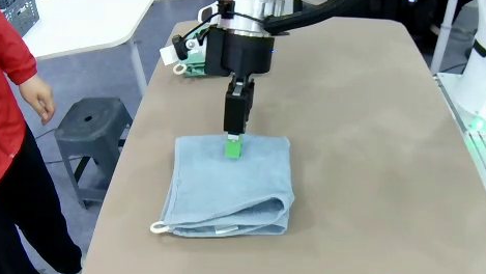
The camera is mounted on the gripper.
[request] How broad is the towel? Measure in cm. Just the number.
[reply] 17.6
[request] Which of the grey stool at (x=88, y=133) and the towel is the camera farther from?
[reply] grey stool
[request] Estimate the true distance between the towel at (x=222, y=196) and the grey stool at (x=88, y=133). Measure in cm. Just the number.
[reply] 104.8
